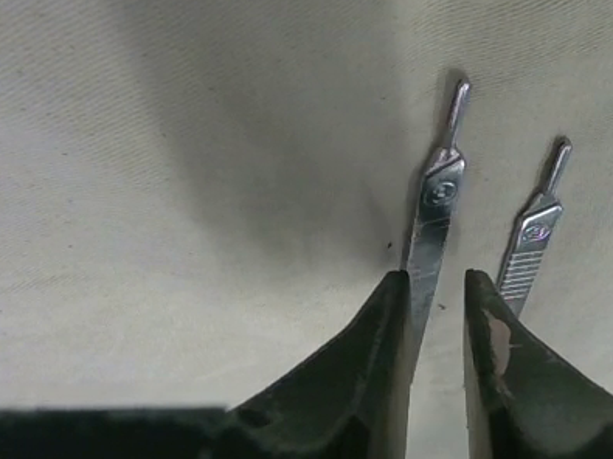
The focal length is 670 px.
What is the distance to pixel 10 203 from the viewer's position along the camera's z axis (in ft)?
0.410

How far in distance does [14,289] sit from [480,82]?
0.101 m

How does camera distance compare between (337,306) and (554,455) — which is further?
(337,306)

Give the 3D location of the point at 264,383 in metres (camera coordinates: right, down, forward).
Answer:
(-0.011, 0.044, 0.198)

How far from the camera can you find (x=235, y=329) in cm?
16.9

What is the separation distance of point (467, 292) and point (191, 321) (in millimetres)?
71

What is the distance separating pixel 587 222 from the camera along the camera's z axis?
0.144 m

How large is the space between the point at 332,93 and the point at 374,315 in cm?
3.6

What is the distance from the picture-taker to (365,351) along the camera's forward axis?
95 mm

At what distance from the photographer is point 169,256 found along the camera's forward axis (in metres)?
0.141

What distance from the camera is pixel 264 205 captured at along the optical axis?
129 millimetres

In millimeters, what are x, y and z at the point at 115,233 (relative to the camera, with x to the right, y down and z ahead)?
(-34, 0, 134)

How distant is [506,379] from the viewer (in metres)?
0.080

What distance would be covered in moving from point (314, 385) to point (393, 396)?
0.015m

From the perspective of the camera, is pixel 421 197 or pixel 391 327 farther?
pixel 421 197

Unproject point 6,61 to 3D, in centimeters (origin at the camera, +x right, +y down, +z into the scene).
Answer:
(-4.0, -2.3, 9.9)

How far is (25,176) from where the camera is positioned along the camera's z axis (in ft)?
0.390

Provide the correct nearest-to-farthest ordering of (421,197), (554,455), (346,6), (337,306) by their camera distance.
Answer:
1. (554,455)
2. (346,6)
3. (421,197)
4. (337,306)

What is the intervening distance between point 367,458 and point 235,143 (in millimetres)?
64

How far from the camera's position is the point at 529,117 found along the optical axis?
11.4 centimetres

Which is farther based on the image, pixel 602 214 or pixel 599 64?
pixel 602 214

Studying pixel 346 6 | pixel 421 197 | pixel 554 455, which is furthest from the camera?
pixel 421 197
